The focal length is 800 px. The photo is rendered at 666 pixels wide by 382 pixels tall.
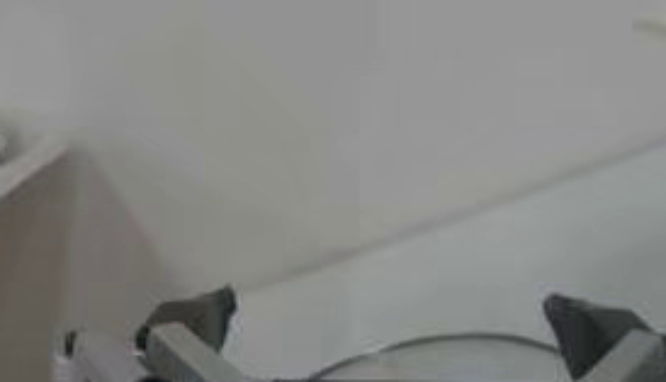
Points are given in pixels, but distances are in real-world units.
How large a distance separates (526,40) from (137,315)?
1.531 ft

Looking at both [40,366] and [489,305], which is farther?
[40,366]

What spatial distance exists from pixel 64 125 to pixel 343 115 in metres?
0.27

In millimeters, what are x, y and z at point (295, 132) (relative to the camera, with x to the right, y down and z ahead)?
(-34, -55, 744)

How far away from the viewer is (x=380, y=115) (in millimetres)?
729

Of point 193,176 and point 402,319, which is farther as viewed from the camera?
point 193,176

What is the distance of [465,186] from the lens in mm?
740

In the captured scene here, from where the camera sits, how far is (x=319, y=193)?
76.0 cm

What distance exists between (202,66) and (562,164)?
1.118 ft

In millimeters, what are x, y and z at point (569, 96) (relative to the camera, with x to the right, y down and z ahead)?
(212, -85, 703)

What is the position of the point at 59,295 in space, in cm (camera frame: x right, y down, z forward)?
(-27.5, 10.4, 83.1)

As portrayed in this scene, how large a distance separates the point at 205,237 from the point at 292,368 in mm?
215

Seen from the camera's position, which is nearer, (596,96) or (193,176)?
(596,96)

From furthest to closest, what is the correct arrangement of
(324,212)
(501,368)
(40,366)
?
(40,366) → (324,212) → (501,368)

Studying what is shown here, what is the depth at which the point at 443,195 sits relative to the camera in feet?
2.45

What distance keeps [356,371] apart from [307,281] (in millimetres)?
200

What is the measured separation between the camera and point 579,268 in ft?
1.88

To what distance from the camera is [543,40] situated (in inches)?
27.17

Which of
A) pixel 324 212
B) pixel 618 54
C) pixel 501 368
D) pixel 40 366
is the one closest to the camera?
pixel 501 368

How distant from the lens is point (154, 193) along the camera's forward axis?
78.1 cm

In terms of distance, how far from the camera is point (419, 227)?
0.76 meters

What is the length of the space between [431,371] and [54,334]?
476 millimetres

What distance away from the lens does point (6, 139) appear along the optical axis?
73.9cm
